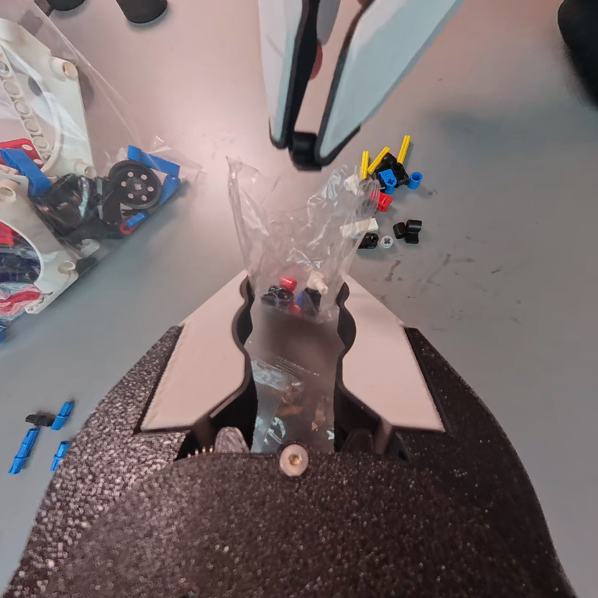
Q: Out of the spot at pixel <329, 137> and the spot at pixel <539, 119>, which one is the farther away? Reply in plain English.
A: Checking the spot at pixel <329, 137> against the spot at pixel <539, 119>, the farther from the camera turns out to be the spot at pixel <539, 119>.
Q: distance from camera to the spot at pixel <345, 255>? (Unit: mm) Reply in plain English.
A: The spot at pixel <345, 255> sits 166 millimeters from the camera.
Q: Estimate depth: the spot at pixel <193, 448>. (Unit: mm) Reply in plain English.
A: The range from the camera to the spot at pixel <193, 448> is 60 millimeters.
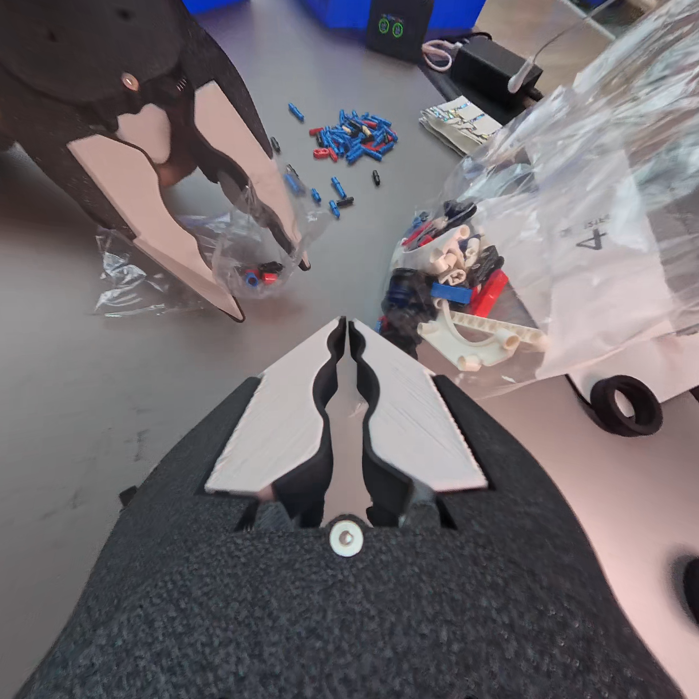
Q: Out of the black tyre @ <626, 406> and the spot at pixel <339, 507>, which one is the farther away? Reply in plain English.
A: Checking the black tyre @ <626, 406> against the spot at pixel <339, 507>, the farther from the camera turns out to be the black tyre @ <626, 406>.
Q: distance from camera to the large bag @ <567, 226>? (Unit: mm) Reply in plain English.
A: The large bag @ <567, 226> sits 150 millimeters from the camera.
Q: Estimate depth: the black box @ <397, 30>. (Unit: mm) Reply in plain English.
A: The range from the camera to the black box @ <397, 30> is 370 millimeters.
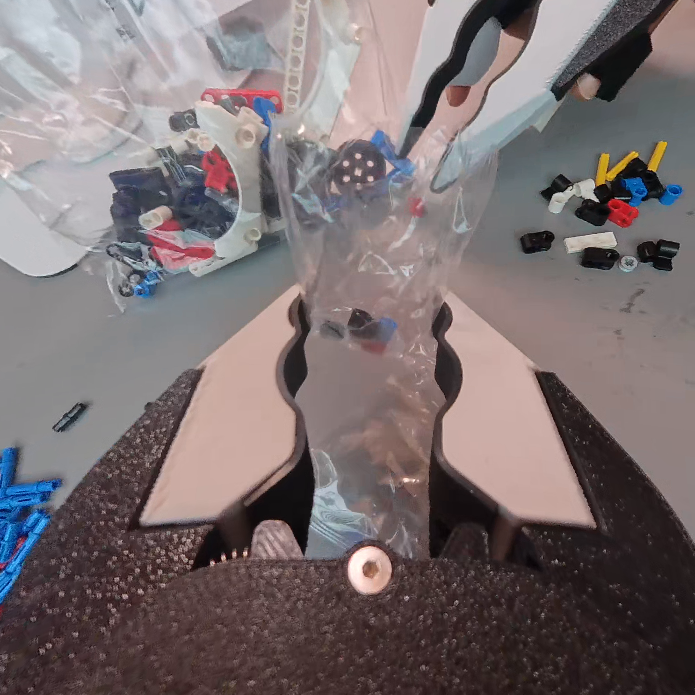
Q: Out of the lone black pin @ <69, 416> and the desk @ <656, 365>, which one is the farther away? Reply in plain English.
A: Checking the lone black pin @ <69, 416> against the desk @ <656, 365>, the farther from the camera turns out to be the lone black pin.
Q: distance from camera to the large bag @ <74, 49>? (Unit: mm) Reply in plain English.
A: The large bag @ <74, 49> sits 165 millimeters from the camera.
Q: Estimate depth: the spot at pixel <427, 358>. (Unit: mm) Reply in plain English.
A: The range from the camera to the spot at pixel <427, 358> is 183 millimeters.
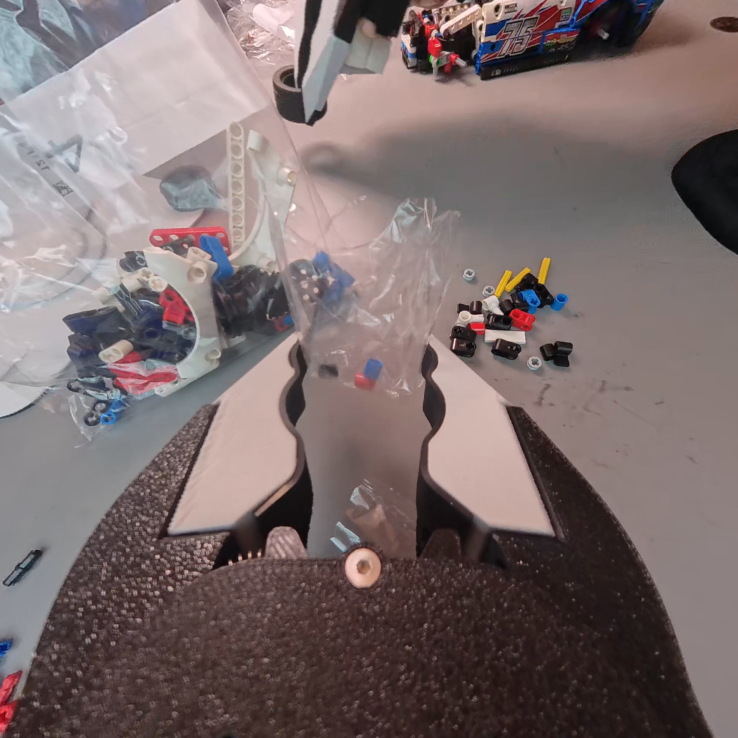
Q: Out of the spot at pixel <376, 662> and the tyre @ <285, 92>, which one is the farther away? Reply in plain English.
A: Checking the spot at pixel <376, 662> against the tyre @ <285, 92>, the farther from the camera turns out to be the tyre @ <285, 92>.
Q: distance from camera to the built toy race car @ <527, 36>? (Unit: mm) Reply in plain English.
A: The built toy race car @ <527, 36> sits 308 millimeters from the camera.
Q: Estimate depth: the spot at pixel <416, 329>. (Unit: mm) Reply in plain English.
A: The range from the camera to the spot at pixel <416, 329> is 125 millimeters.
